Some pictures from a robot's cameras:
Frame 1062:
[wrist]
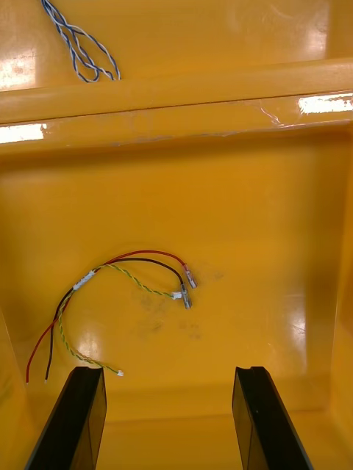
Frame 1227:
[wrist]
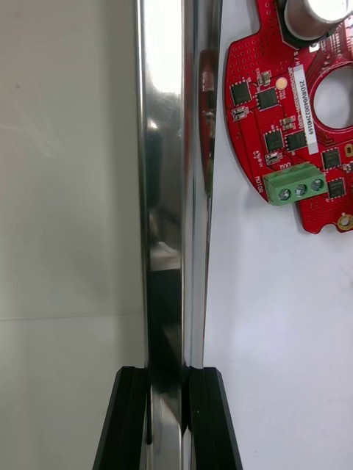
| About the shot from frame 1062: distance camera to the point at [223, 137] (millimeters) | 162 |
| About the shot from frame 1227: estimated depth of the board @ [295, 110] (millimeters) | 103 |
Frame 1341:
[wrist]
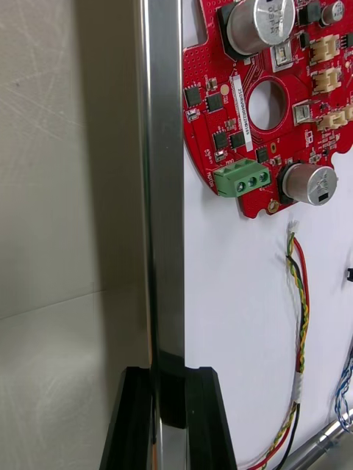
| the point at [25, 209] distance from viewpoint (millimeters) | 86 |
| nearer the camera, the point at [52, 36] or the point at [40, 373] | point at [52, 36] |
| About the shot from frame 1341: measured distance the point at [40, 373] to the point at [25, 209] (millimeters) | 59 |
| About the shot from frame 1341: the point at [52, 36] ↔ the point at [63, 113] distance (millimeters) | 20 |
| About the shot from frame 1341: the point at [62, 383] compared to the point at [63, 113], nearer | point at [63, 113] |
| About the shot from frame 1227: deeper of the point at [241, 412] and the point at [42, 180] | point at [241, 412] |
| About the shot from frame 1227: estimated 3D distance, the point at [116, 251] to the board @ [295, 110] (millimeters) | 84 |
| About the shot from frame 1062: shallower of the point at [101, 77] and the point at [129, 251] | point at [101, 77] |
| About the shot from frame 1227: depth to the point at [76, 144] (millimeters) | 101 |
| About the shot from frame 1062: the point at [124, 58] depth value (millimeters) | 199 |
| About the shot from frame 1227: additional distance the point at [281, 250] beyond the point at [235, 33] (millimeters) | 24 |
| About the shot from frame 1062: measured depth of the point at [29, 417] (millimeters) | 290 |
